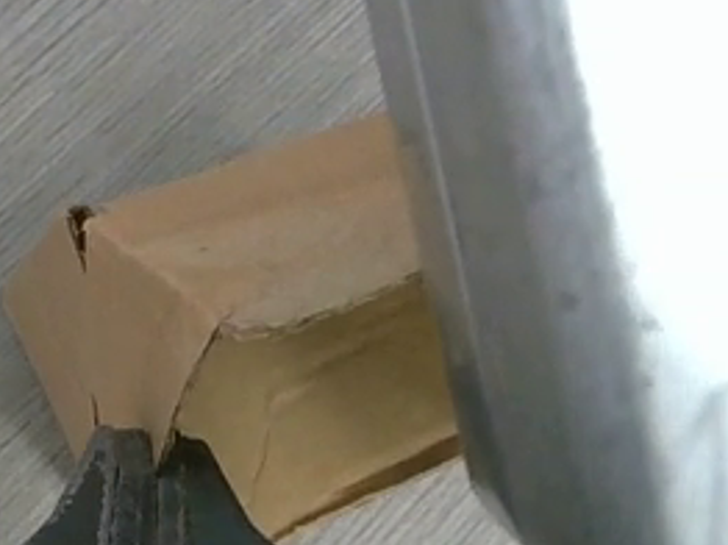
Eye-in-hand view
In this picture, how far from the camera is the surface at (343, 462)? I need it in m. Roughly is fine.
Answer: around 0.17m
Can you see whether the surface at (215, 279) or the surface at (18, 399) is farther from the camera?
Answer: the surface at (18, 399)
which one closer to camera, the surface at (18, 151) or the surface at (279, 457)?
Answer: the surface at (279, 457)
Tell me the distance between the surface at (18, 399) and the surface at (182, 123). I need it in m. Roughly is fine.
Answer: around 0.08m
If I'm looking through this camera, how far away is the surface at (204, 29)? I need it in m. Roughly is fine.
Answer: around 0.29m
